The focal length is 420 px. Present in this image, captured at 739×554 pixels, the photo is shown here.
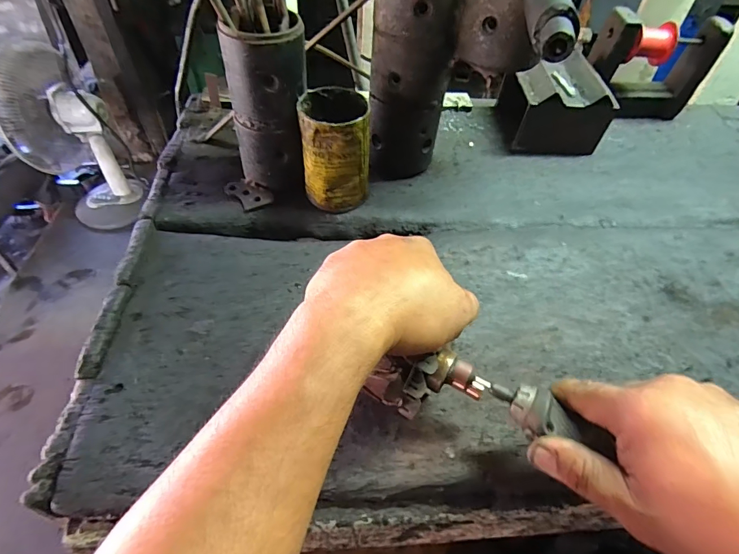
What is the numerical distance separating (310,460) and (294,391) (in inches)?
1.34

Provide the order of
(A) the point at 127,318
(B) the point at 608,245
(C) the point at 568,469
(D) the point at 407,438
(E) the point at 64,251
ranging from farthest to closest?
1. (E) the point at 64,251
2. (B) the point at 608,245
3. (A) the point at 127,318
4. (D) the point at 407,438
5. (C) the point at 568,469

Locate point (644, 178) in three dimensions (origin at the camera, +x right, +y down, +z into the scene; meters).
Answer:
(0.375, -0.134, 0.571)

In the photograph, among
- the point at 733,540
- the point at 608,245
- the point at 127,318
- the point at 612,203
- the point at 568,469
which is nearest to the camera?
the point at 733,540

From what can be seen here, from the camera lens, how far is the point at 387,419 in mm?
351

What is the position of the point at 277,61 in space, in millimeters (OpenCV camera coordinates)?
(-86, -202, 394)

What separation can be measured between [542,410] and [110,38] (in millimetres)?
1936

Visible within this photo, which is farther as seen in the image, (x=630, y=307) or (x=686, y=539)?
(x=630, y=307)

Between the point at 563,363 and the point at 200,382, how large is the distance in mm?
329

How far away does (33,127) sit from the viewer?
4.930 feet

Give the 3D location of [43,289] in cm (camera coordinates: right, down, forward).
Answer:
(-112.5, 4.2, 145.1)

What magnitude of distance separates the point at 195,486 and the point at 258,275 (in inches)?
10.56

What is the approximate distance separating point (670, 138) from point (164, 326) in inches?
29.20

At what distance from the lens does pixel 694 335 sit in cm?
41.5

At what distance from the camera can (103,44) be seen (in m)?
1.591

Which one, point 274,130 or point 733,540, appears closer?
point 733,540

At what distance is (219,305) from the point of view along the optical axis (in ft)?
1.340

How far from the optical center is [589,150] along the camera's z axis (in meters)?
0.596

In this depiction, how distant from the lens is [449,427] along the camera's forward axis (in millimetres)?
347

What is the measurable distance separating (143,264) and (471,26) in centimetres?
39.5

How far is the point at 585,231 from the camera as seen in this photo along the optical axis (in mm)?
496

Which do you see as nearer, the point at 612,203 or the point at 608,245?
the point at 608,245

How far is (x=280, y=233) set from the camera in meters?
0.498
